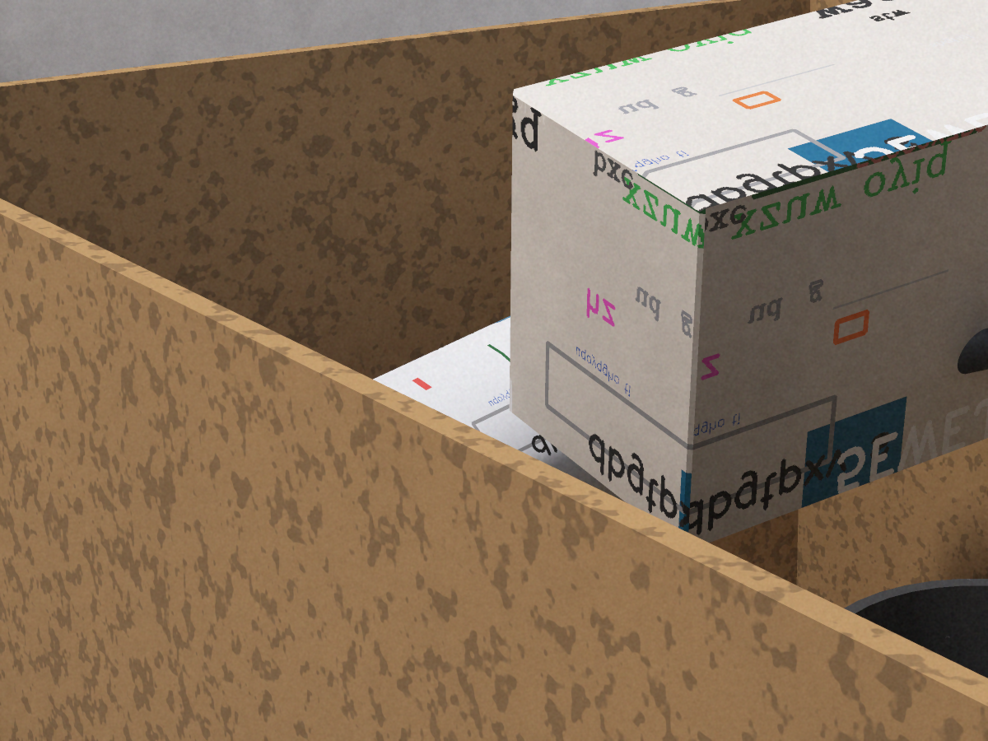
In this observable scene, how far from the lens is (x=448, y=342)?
69.1 cm

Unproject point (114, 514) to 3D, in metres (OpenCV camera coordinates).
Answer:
(-0.068, 0.026, 0.456)

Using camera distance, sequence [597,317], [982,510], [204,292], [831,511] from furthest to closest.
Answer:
[831,511], [982,510], [204,292], [597,317]

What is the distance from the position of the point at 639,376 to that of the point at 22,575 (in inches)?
5.01

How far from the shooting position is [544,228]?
1.698 feet

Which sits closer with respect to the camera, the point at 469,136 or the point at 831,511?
the point at 469,136

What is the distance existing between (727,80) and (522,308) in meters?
0.064

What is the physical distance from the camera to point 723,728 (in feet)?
1.000

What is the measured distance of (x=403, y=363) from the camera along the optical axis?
68.5 centimetres

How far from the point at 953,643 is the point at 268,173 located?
0.752 ft

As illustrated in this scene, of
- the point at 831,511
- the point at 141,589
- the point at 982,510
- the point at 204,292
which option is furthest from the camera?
the point at 831,511

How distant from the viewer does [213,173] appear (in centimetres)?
64.0

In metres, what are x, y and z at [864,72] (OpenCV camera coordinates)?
(0.076, -0.061, 0.523)

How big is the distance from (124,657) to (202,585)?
43mm

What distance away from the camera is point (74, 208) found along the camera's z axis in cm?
62.2

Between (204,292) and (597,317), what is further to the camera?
(204,292)

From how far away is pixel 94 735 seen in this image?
48.4cm

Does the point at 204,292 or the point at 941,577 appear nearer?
the point at 204,292

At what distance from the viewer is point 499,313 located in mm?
698

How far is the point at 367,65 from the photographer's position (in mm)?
657

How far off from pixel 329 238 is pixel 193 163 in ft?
0.149

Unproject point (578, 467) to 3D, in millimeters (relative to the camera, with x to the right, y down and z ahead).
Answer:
(19, 21, 565)
